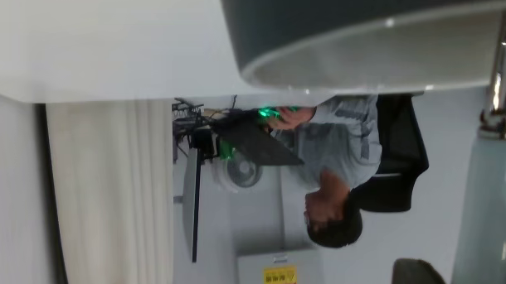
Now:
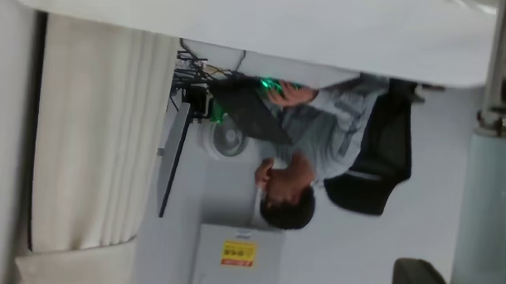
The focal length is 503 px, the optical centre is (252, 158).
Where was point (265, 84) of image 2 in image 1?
[263, 113]
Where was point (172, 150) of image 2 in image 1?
[190, 195]
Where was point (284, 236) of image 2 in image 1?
[321, 250]
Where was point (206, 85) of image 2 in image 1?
[209, 127]
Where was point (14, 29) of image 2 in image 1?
[18, 126]
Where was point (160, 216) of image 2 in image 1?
[194, 261]
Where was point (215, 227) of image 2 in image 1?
[250, 259]
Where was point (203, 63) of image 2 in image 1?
[200, 108]
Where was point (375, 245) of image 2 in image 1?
[412, 241]
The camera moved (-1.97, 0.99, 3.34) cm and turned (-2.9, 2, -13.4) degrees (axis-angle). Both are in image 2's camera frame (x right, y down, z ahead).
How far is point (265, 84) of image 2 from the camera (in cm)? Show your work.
In image 1: (263, 113)
Lens distortion: small
With the camera's turn undone = (263, 113) rotated by (2.9, -2, 13.4) degrees = (259, 89)
Disparity in x = 259 - 265 = -6 px, too small to triangulate
Depth: about 172.3 cm
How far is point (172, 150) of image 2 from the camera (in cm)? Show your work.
In image 1: (190, 195)
Lens distortion: small
With the camera's turn undone = (190, 195) rotated by (2.9, -2, 13.4) degrees = (168, 152)
Disparity in x = 168 - 172 = -4 px, too small to triangulate
Depth: about 197.8 cm
